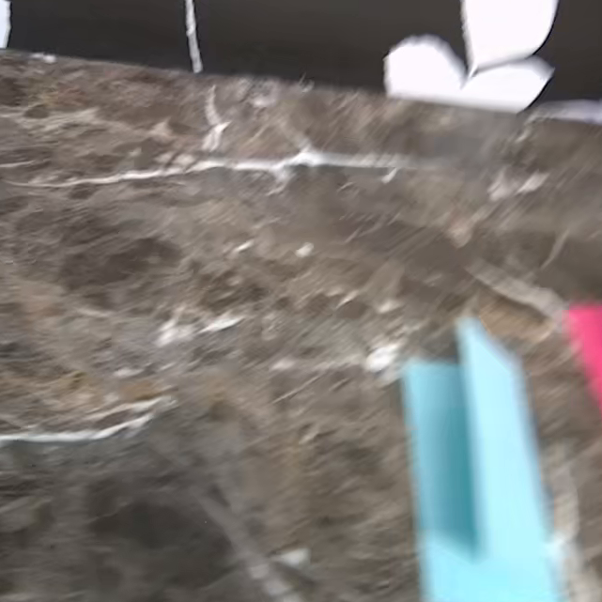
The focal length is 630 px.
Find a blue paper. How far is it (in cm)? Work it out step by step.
Pixel: (475, 464)
Opposite edges: (413, 482), (539, 460)
Apparent size = √((539 - 413)² + (482 - 460)²) = 128 px
Real size ≈ 6.4 cm
Distance = focal length · real size / apparent size = 630 · 6.4 / 128 = 31.5 cm
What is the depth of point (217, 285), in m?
0.352
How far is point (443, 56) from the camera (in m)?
0.520
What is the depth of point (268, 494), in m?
0.282
